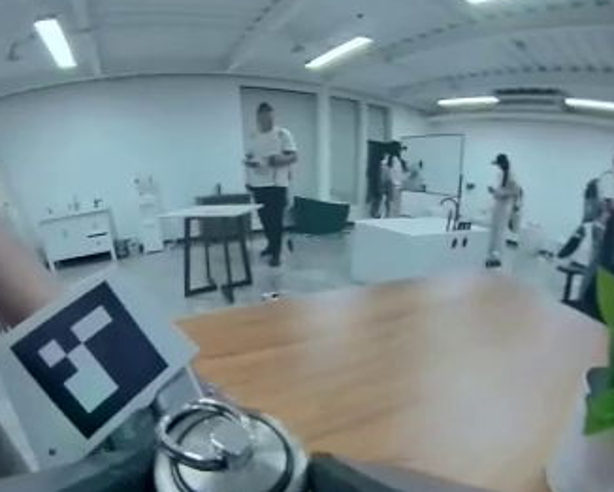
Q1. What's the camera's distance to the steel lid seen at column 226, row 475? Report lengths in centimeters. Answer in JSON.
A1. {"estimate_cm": 6.9}

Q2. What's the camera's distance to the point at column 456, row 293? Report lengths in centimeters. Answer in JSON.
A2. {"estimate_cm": 60.3}

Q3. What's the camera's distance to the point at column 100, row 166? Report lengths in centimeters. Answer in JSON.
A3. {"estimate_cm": 326.4}

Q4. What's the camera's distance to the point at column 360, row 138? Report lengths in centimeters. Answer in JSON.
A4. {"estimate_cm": 535.6}

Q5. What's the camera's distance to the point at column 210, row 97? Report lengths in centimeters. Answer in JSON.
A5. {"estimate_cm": 397.1}

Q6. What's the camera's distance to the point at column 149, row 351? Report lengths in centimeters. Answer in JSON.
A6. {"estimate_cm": 10.3}

